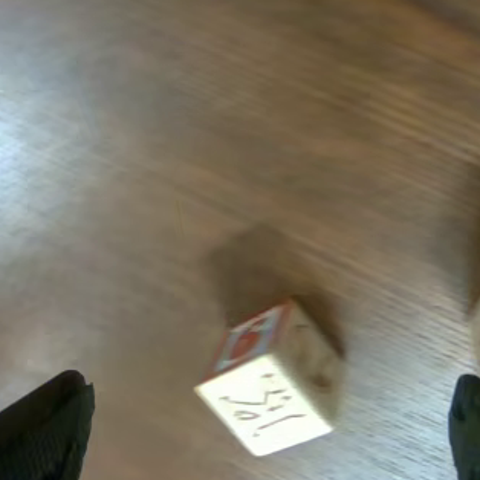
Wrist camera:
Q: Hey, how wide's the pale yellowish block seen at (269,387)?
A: 0.039 m
